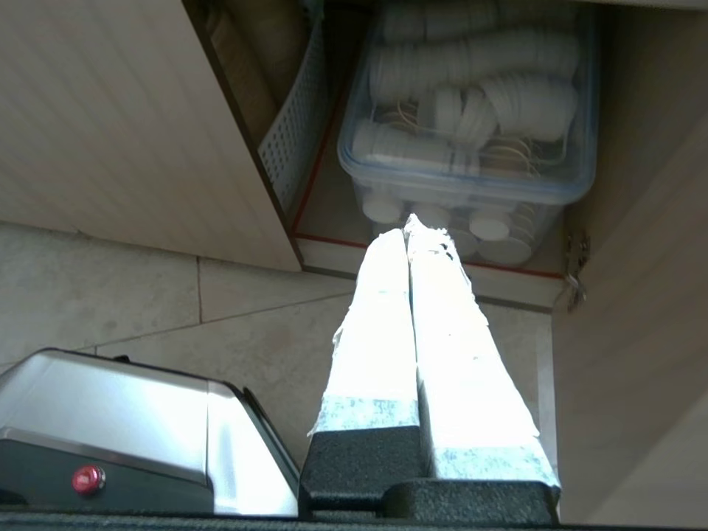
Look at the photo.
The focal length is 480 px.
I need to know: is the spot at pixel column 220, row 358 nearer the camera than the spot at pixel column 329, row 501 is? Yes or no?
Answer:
No
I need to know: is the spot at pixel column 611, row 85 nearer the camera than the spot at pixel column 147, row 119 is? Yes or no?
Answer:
No
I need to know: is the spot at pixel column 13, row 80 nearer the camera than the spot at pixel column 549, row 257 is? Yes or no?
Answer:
Yes
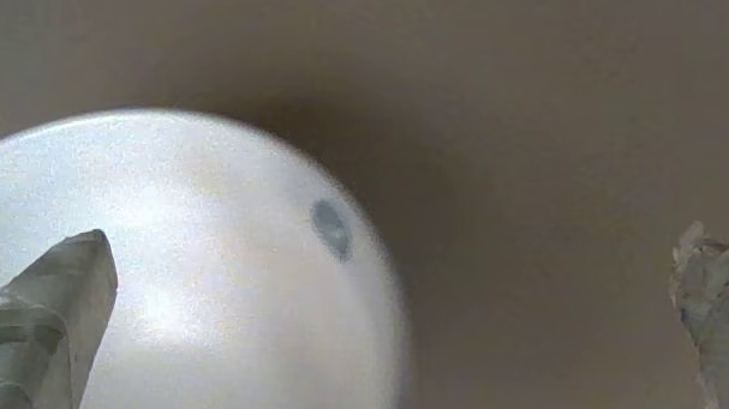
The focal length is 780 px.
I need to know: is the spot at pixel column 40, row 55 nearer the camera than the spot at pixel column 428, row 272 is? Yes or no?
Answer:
No
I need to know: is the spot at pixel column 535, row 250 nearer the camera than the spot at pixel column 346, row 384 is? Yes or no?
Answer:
No
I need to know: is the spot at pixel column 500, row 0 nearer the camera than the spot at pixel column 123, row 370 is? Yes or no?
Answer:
No
